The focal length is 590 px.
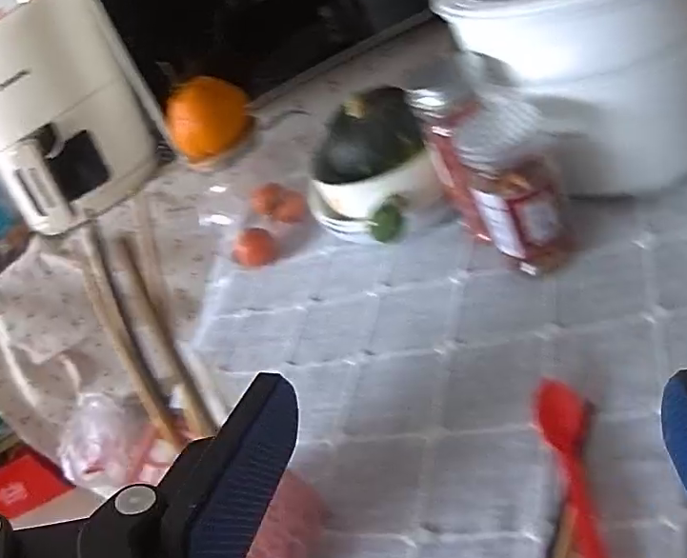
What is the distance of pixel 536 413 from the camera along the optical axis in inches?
12.85

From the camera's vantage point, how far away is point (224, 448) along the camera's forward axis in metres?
0.097

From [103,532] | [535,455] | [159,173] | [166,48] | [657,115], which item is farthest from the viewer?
[159,173]

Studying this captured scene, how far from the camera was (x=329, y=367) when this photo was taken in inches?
17.65

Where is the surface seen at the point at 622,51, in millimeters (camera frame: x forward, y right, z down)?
(328, 176, -148)

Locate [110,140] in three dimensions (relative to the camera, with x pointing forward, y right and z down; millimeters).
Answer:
(687, -301, -163)

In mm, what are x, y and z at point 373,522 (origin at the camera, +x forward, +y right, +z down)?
(333, 12, 146)

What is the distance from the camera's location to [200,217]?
2.405 feet

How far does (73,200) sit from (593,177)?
1.944 ft

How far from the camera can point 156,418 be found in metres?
0.334

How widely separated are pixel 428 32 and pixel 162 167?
1.237 ft

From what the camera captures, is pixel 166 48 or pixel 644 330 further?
pixel 166 48

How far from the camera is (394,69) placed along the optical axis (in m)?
0.671

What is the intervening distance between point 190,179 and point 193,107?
0.210 meters

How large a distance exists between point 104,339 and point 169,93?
36.2 cm

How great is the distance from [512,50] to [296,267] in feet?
0.968

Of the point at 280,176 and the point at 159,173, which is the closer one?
the point at 280,176

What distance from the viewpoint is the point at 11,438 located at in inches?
33.94

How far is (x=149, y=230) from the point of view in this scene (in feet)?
2.399

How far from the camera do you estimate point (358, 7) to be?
60.0cm

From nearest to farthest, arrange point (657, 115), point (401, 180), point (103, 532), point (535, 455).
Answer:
point (103, 532), point (535, 455), point (657, 115), point (401, 180)

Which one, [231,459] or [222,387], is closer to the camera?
[231,459]

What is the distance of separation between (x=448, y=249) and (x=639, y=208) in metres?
0.160
